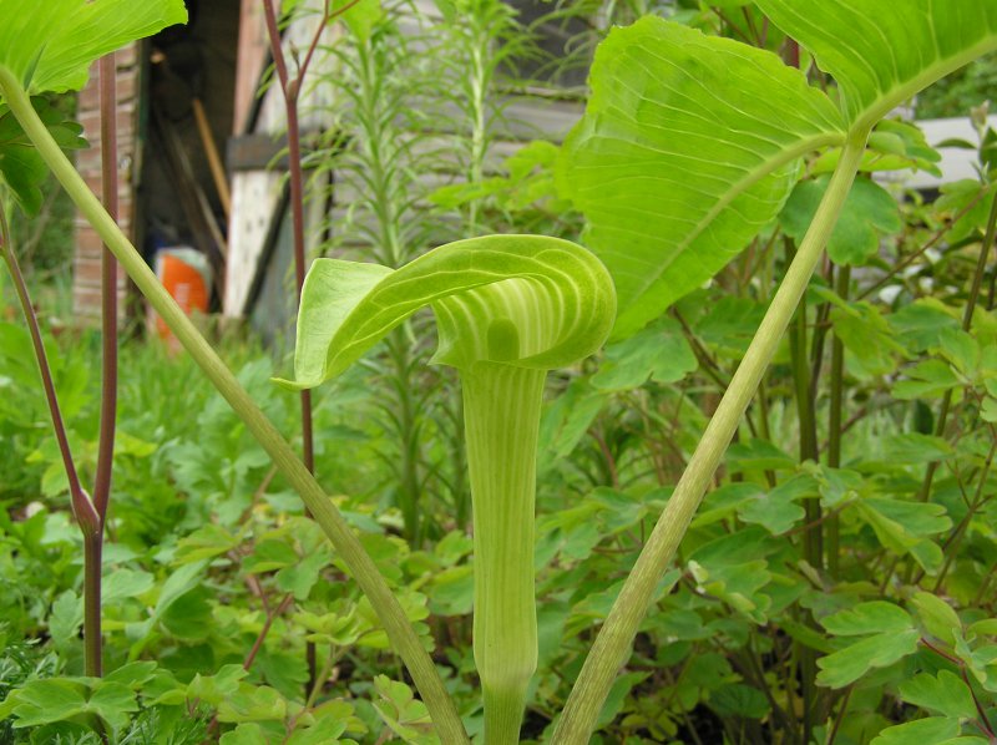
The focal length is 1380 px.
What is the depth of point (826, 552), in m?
1.067
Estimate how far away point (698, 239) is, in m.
0.852
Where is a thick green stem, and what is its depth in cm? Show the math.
Position in the image: (836, 421)
Opposite edges: (831, 576), (841, 267)
Size in pixels = sqrt((841 - 831)**2 + (576 - 267)**2) = 309 px
True size ~ 23.9 cm
Depth = focal length * true size / size in pixels = 1380 * 23.9 / 309 = 106.7 cm
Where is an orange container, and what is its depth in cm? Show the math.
Position in the image: (182, 283)
Opposite edges: (175, 346), (186, 248)
Size in pixels = sqrt((186 - 175)**2 + (346 - 248)**2) = 99 px
True size ~ 29.3 cm
Depth = focal length * true size / size in pixels = 1380 * 29.3 / 99 = 408.4 cm
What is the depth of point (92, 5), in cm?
70.0
